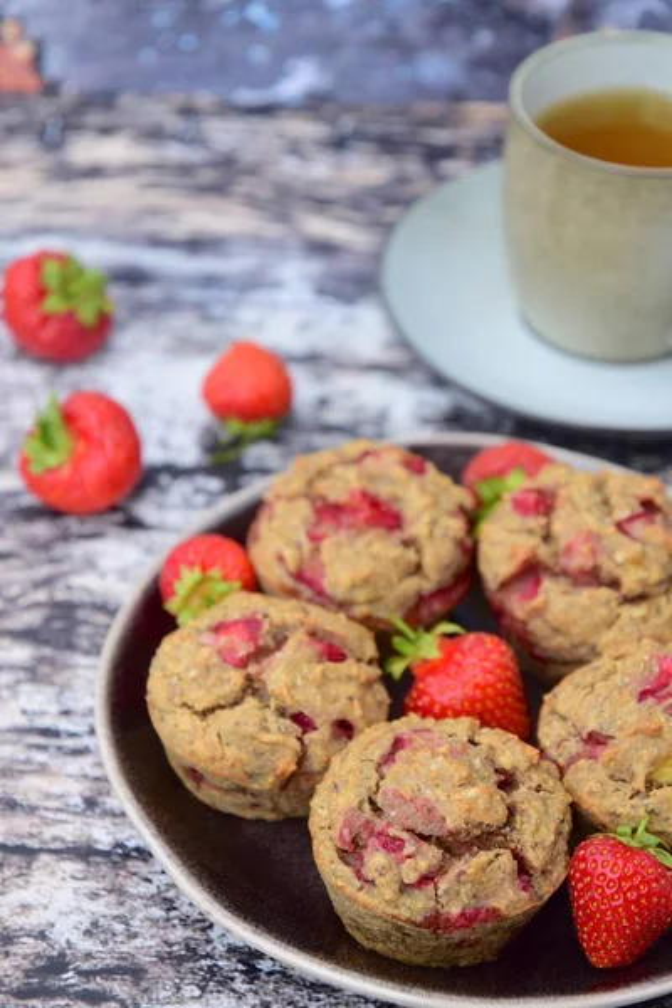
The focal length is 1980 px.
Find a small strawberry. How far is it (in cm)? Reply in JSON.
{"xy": [461, 676], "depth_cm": 55.4}
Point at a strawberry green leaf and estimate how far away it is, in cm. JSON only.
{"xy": [49, 439], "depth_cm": 65.2}
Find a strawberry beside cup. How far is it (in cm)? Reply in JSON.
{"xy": [247, 395], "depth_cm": 68.8}
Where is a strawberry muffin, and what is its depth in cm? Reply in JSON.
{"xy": [441, 840], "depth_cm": 51.4}
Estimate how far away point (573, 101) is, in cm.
67.3
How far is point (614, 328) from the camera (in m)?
0.676
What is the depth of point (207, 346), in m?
0.737
